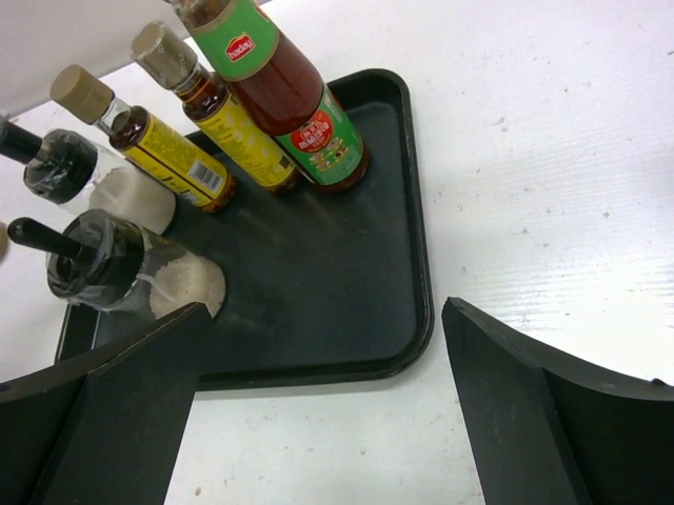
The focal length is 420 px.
### Quick check: width of the slim yellow-labelled bottle located at (191, 173), in inches?
about 1.4 in

### Estimate the camera's range to the black tray located at (331, 300). Measure in inches.
about 11.7 in

### I'm trying to tell which is farther from the camera, the red bottle located at (284, 94) or the slim yellow-labelled bottle located at (191, 173).
the slim yellow-labelled bottle

